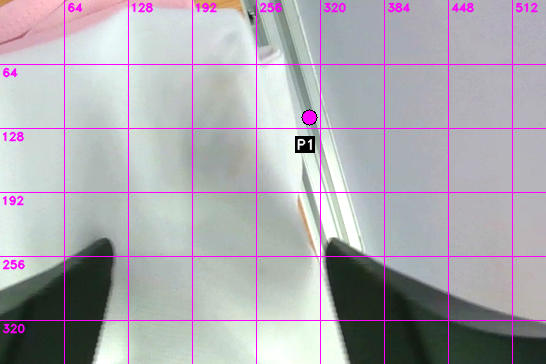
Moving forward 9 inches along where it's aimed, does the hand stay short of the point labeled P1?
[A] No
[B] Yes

[A] No

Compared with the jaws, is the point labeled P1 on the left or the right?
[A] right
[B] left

[A] right

